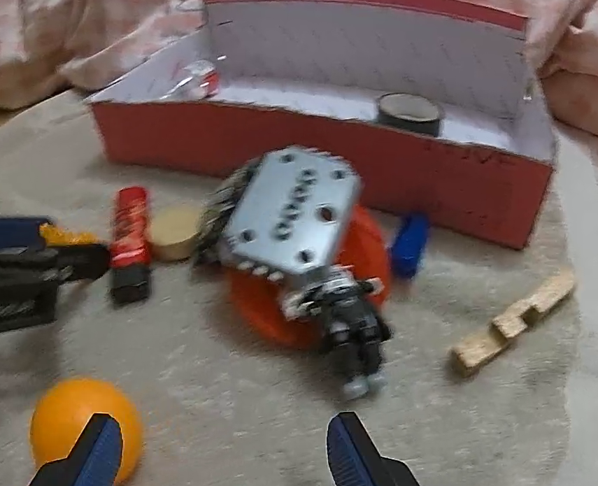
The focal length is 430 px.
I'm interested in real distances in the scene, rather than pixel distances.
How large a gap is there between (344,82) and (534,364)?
0.913 ft

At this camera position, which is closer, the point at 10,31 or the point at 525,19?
the point at 525,19

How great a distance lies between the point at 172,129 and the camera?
9.50 inches

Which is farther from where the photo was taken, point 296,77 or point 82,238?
point 296,77

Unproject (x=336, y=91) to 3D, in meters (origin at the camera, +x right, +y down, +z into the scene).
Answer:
(0.034, -0.126, 0.343)

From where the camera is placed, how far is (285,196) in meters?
0.174

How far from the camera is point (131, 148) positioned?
26.5 cm

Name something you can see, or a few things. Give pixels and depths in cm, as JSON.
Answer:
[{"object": "orange disc", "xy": [366, 252], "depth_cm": 18.0}]

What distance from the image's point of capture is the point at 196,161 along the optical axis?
253 mm

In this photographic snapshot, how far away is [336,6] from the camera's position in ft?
1.019

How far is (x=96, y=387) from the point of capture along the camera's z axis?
12.5cm

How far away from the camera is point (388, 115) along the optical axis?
27.7 centimetres

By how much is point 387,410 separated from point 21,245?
202 millimetres

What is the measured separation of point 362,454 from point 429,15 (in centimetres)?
31.1

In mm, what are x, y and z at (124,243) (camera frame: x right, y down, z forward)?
(-86, -2, 202)

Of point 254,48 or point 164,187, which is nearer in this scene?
point 164,187

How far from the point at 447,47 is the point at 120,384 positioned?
319mm

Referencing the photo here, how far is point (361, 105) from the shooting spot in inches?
12.67
